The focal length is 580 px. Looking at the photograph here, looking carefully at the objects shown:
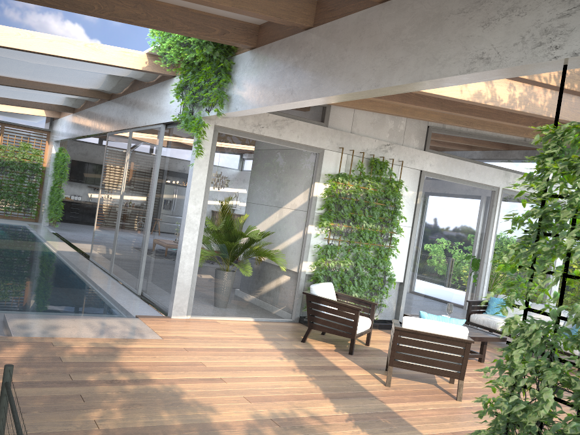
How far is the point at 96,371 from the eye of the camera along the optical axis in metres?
5.10

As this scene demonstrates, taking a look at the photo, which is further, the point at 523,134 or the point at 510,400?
the point at 523,134

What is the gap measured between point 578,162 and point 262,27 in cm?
428

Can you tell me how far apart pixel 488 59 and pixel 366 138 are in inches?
215

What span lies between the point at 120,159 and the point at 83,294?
3218mm

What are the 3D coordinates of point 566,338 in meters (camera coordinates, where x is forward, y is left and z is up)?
(3.04, -1.44, -0.63)

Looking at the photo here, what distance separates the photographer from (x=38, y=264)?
10954 millimetres

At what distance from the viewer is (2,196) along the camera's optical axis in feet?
60.8

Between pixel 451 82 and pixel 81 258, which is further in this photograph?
pixel 81 258

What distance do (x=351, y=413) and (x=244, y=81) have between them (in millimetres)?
3768

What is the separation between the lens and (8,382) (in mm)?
2224

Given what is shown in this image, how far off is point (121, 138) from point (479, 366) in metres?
7.60

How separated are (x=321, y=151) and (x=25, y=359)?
5.09 meters

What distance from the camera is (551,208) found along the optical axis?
10.6 feet

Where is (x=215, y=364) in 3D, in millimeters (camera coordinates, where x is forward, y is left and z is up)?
(5894, 764, -1498)

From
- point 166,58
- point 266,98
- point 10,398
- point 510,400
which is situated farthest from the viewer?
point 166,58

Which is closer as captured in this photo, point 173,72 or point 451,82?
point 451,82

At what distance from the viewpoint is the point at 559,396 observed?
10.2 ft

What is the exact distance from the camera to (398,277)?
383 inches

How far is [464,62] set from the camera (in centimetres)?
378

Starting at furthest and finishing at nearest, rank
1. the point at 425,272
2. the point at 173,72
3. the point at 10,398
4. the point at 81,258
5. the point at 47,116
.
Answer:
the point at 47,116 → the point at 81,258 → the point at 425,272 → the point at 173,72 → the point at 10,398

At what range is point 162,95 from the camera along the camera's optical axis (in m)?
9.18

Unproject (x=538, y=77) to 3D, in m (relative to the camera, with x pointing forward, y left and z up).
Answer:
(5.63, -2.39, 1.35)
